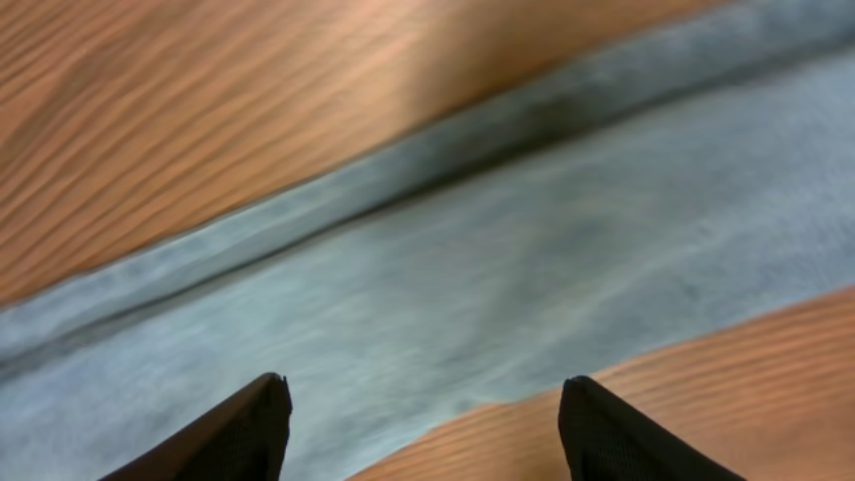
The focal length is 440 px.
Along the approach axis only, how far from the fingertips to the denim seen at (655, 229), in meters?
0.13

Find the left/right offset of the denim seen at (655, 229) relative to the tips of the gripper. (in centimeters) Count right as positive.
12

